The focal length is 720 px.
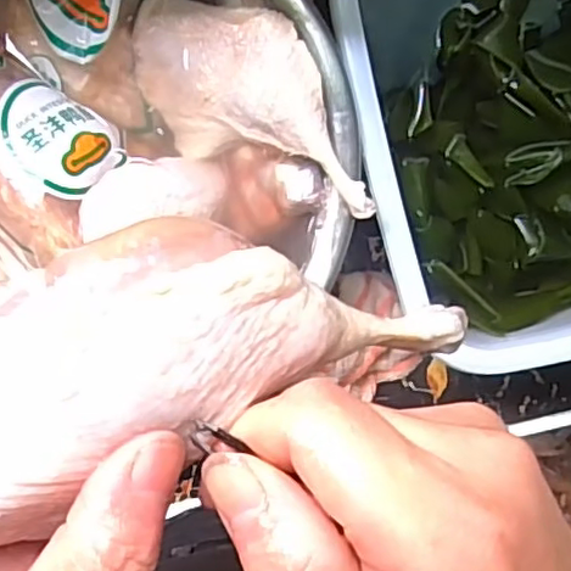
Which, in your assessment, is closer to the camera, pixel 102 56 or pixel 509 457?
pixel 509 457

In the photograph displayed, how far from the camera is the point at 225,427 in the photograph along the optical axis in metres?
0.166

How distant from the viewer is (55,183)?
1.409 ft

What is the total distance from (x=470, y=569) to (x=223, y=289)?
76 millimetres

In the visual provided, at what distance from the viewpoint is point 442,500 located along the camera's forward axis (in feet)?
0.482

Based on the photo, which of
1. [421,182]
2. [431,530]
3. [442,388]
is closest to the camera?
[431,530]

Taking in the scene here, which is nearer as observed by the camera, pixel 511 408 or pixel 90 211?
pixel 90 211

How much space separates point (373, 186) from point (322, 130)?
6.2 cm

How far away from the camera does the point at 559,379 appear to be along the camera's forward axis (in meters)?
0.629

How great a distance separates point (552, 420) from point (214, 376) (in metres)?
0.526

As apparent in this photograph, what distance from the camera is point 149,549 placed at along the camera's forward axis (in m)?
0.153

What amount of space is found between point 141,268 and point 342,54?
370 millimetres

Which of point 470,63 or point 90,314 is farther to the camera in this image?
point 470,63

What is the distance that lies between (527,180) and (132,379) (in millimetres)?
419

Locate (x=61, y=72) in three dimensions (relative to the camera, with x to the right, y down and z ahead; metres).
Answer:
(-0.142, -0.135, 0.447)

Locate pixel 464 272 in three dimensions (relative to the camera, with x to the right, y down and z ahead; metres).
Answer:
(0.125, -0.009, 0.535)

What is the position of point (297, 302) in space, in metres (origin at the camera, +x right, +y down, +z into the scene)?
(0.002, 0.004, 0.173)

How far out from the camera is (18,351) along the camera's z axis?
14.9 cm

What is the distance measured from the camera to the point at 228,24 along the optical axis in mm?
449

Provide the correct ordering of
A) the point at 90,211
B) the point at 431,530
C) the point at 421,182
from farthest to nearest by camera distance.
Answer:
1. the point at 421,182
2. the point at 90,211
3. the point at 431,530

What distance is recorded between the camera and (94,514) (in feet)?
0.490

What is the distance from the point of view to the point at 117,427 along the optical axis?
152 millimetres

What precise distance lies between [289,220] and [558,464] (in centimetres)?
102.5
